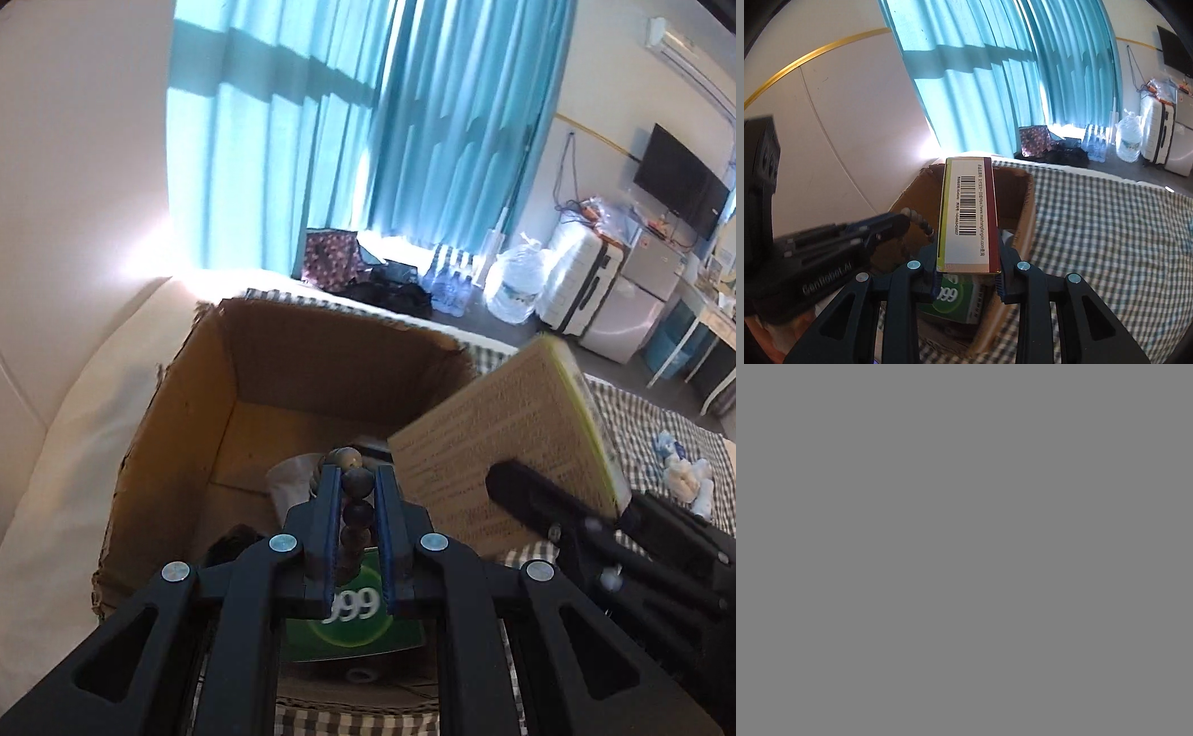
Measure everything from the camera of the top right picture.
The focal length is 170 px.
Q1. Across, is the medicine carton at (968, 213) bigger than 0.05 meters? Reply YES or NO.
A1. NO

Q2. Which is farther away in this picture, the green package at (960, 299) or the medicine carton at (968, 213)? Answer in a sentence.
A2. Of the green package at (960, 299) and the medicine carton at (968, 213), the more remote from the camera is the green package.

